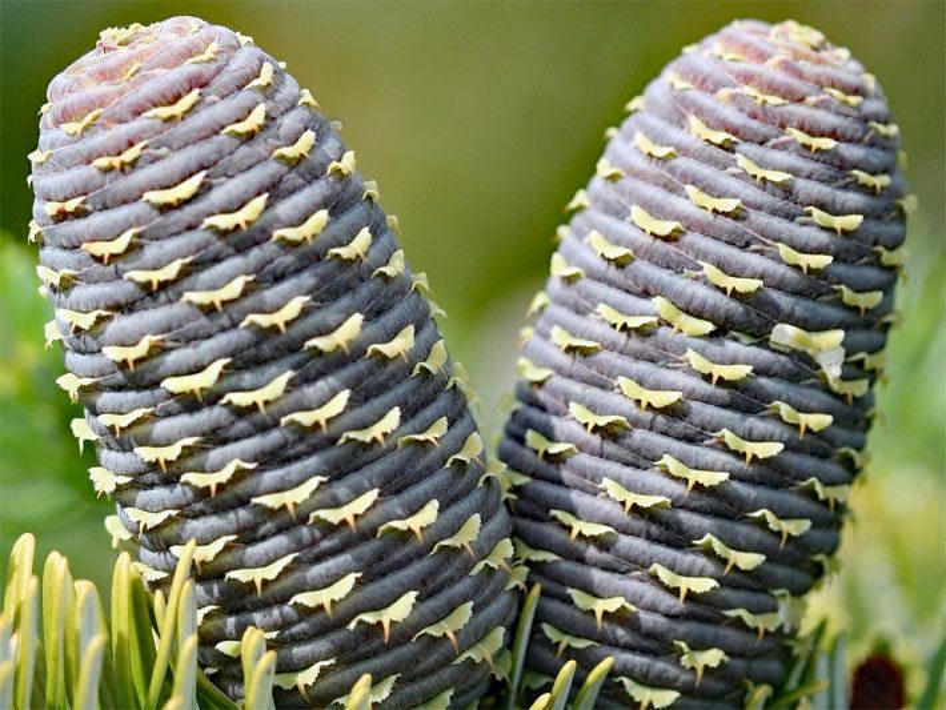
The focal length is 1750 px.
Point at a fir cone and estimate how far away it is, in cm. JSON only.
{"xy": [708, 368], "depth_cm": 15.0}
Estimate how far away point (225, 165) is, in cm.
13.7
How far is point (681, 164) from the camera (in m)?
0.153
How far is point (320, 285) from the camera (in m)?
0.140
